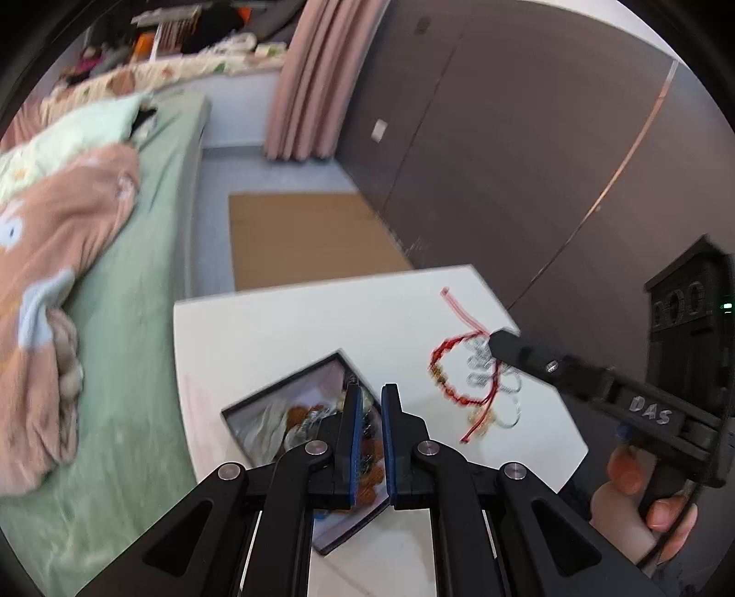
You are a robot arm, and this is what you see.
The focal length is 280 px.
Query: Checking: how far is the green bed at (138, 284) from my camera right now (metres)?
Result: 0.246 metres.
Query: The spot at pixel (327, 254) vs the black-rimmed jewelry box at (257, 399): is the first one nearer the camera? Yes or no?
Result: No.
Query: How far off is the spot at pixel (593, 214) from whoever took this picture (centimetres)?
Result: 47.8 centimetres.
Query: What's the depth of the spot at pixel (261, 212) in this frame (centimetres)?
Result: 107.5 centimetres.
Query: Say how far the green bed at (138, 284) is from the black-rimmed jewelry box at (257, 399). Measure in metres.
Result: 0.225 metres.
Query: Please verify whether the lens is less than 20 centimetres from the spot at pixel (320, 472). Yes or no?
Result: Yes.
